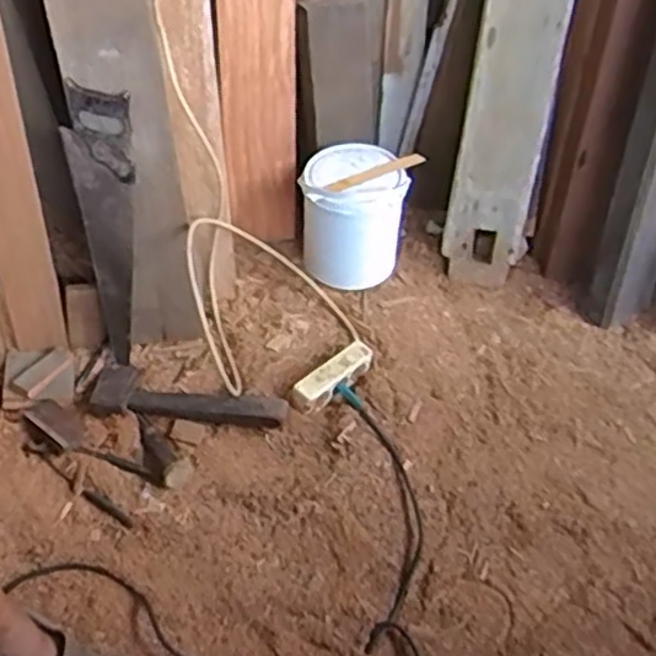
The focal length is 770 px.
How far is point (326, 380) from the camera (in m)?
1.259
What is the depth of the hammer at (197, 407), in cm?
125.1
